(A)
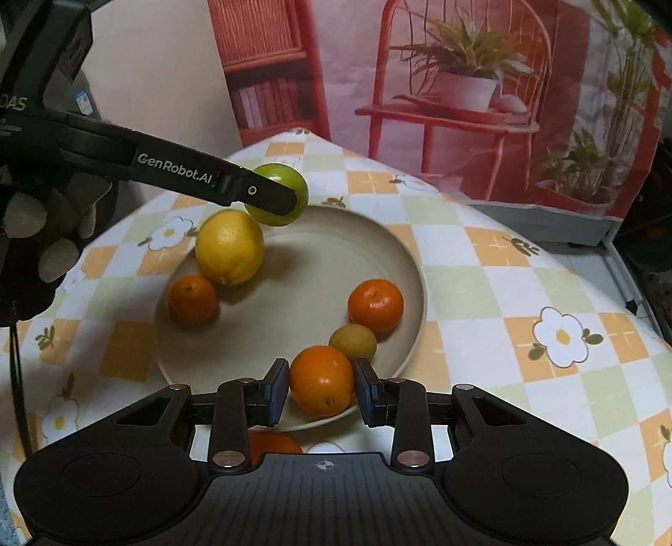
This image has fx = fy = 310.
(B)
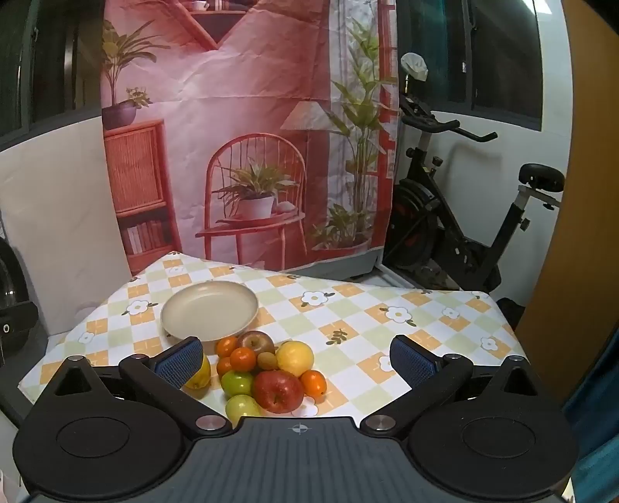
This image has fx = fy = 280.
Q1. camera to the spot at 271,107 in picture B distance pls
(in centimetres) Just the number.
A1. 94.6

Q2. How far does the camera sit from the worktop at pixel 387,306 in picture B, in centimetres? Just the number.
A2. 59.3

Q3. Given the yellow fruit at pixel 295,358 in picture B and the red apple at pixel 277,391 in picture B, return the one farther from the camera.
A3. yellow fruit

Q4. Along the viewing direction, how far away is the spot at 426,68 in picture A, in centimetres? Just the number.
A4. 51.1

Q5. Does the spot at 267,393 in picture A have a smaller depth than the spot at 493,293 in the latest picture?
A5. yes

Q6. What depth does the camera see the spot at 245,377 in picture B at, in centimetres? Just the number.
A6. 37.7

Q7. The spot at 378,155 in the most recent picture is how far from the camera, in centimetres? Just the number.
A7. 126.3

